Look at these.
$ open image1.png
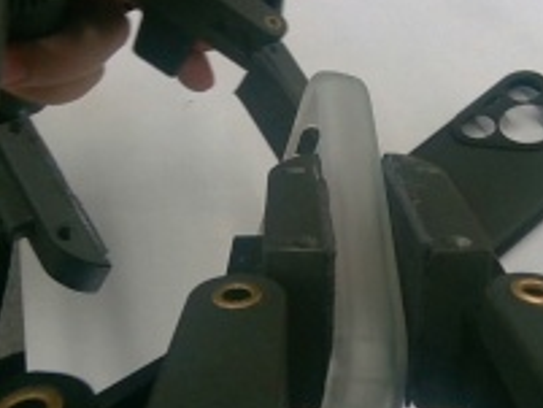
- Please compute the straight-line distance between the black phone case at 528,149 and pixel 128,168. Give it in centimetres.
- About 24.6 centimeters, straight-line.
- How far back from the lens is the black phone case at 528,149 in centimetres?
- Close to 29.0 centimeters.
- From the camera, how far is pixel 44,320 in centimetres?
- It's 33.3 centimeters away.
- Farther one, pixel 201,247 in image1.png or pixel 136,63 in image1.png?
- Pixel 136,63 in image1.png.
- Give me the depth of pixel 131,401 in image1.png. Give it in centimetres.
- 6.9 centimeters or so.
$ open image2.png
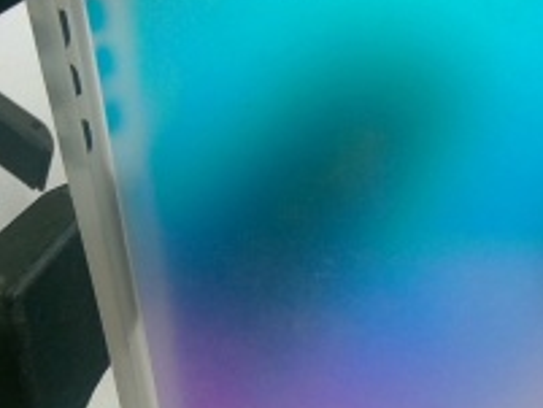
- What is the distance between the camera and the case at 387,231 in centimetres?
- Close to 6.9 centimeters.
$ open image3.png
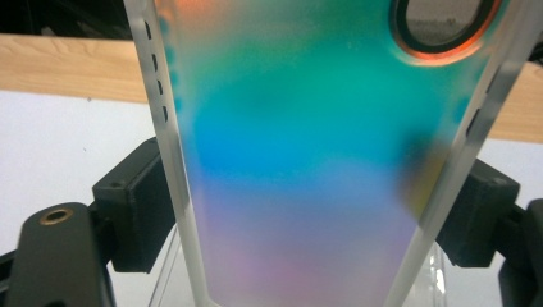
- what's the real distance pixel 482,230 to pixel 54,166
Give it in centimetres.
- Somewhere around 27.9 centimeters.
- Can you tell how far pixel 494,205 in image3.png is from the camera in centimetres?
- Close to 7.3 centimeters.
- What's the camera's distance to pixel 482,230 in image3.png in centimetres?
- Close to 7.5 centimeters.
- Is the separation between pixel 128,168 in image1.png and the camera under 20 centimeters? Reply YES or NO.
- NO
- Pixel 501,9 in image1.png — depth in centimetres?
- Estimated at 38.0 centimeters.
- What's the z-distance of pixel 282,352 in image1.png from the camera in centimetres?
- Approximately 6.6 centimeters.
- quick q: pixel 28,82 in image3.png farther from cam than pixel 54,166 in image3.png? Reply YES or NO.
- YES
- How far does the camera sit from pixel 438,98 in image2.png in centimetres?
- About 6.1 centimeters from the camera.
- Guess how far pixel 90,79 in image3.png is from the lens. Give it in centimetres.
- I'd estimate 30.3 centimeters.
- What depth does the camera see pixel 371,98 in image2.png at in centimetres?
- Roughly 6.2 centimeters.
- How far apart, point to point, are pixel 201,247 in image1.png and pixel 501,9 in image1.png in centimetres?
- ~24.9 centimeters
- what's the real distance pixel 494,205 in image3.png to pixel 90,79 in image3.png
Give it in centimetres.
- Looks like 35.7 centimeters.
